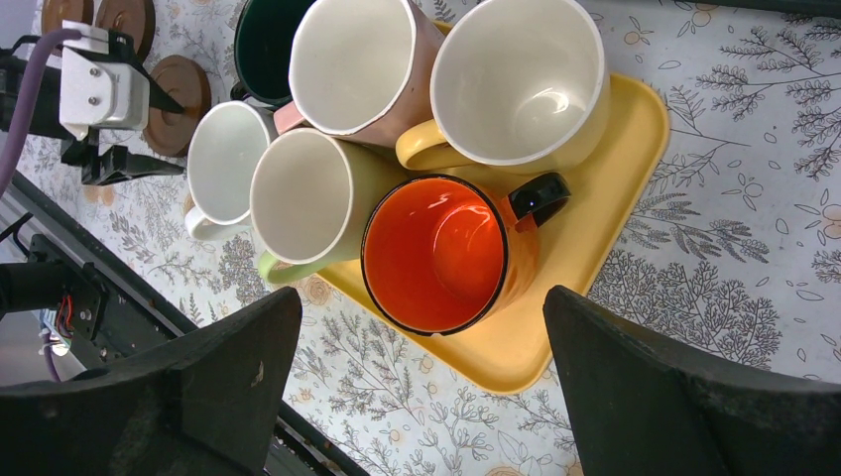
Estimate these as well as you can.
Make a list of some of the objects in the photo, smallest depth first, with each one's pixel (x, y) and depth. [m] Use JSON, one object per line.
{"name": "pink mug", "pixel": [360, 70], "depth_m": 0.246}
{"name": "yellow mug", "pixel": [519, 87], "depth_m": 0.272}
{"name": "white mug", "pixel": [313, 195], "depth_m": 0.272}
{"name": "yellow tray", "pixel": [506, 352], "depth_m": 0.299}
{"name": "dark green mug", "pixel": [265, 32], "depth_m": 0.306}
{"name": "orange mug", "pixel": [441, 254], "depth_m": 0.312}
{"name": "white mug", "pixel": [226, 147], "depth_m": 0.319}
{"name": "brown round coaster", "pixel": [167, 133], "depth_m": 0.463}

